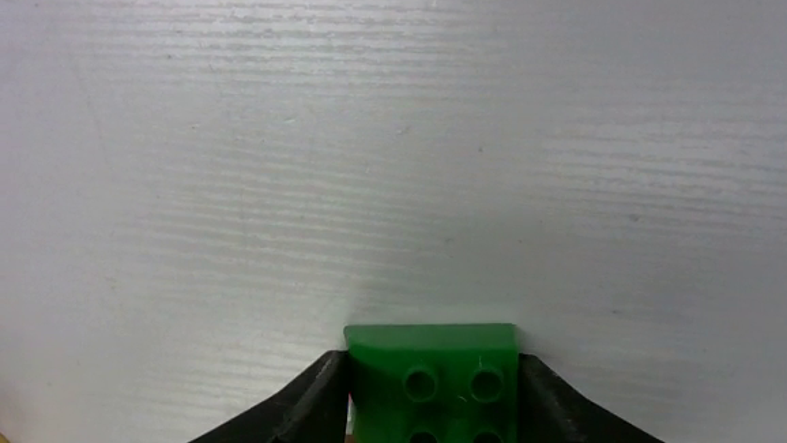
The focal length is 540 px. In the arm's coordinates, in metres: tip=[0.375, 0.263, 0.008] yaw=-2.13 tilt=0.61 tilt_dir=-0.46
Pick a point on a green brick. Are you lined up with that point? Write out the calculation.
Green brick: at (433, 387)
Spot straight below the gripper: (431, 366)
Gap right in the image ~ 0.002 m
Gap up in the image ~ 0.001 m
Image right, in the arm's axes = (cos(yaw), sin(yaw)) = (cos(-2.13), sin(-2.13)) = (-0.531, -0.848)
Image up, in the arm's axes = (-sin(yaw), cos(yaw)) = (0.848, -0.531)
Move = gap right * image right + gap up * image up = 0.002 * (-0.531, -0.848) + 0.001 * (0.848, -0.531) = (0.000, -0.002) m
Target = tip + move = (0.375, 0.263) + (0.000, -0.002) = (0.375, 0.261) m
Distance to move = sqrt(0.000**2 + (-0.002)**2) = 0.002 m
Lined up (within 0.02 m)? 0.002 < 0.02, so yes
